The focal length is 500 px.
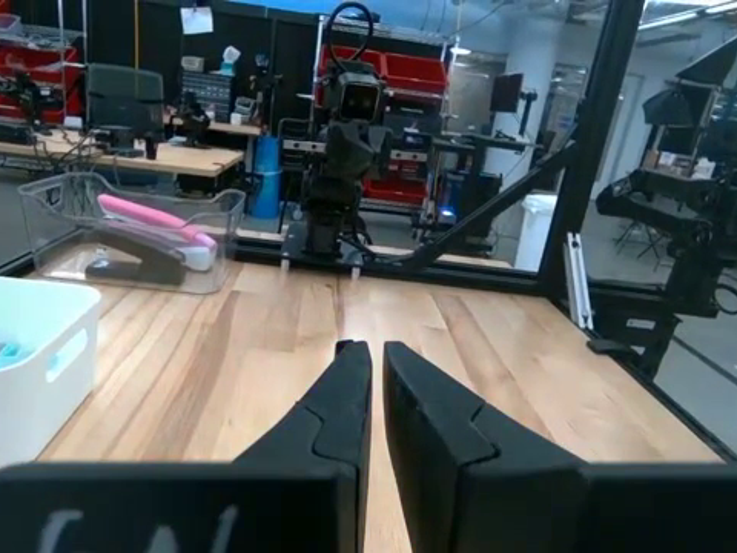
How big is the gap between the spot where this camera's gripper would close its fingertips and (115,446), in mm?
308

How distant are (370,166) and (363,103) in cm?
9.5

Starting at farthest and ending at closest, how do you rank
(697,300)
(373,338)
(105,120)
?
1. (105,120)
2. (697,300)
3. (373,338)

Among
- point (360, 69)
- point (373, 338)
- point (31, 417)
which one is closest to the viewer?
point (31, 417)

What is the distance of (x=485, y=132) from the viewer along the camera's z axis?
441.1 centimetres

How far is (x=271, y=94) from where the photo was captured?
15.051 ft

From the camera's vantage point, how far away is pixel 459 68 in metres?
4.565

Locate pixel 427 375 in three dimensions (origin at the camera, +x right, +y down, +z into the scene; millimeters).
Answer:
(10, 17, 87)

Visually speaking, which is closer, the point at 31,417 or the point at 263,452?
the point at 263,452

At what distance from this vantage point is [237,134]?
14.557 ft

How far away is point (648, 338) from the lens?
0.827 metres

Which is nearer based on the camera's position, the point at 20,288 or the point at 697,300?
the point at 20,288

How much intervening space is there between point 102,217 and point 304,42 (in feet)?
14.627

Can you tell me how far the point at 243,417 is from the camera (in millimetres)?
392

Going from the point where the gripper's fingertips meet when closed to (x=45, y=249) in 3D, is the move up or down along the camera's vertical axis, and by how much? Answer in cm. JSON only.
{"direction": "up", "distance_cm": 5.5}

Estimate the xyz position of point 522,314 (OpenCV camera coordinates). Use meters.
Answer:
(0.217, 0.053, 0.719)

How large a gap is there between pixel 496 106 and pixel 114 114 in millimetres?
3027

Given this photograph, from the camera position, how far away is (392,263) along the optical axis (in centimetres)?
77.1

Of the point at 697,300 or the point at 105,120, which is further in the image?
the point at 105,120

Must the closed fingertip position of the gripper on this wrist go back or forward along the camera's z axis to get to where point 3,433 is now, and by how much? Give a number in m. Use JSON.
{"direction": "forward", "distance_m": 0.172}

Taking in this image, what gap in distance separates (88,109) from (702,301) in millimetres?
3519

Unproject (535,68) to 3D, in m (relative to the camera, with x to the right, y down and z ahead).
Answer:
(1.449, -1.820, 4.452)

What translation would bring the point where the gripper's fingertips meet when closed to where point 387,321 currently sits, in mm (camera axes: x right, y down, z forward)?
(20, 36, 510)

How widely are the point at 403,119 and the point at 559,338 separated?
14.177ft

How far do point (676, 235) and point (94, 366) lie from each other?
2.892ft

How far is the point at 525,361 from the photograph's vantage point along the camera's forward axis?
57.2cm

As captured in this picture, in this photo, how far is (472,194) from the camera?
4.283 meters
